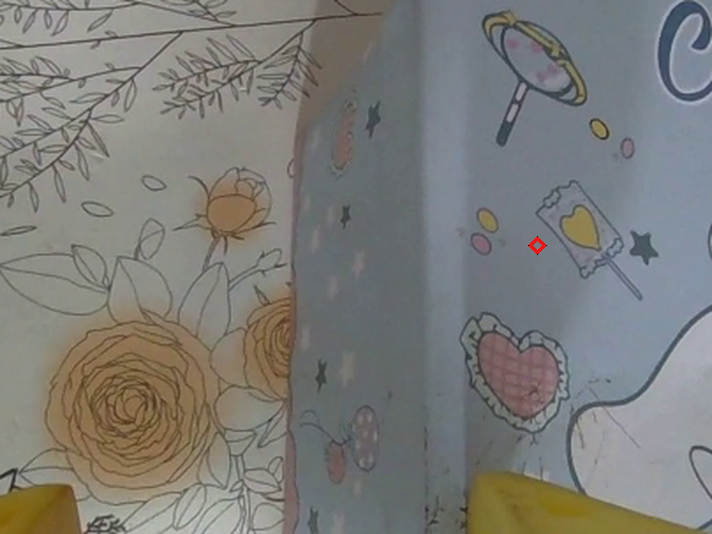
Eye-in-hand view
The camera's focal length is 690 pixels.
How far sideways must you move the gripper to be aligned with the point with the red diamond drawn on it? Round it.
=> Right by 4cm.
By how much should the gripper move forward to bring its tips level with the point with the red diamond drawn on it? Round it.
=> About 3cm.
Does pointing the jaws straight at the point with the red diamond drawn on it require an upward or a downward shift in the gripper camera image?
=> Up.
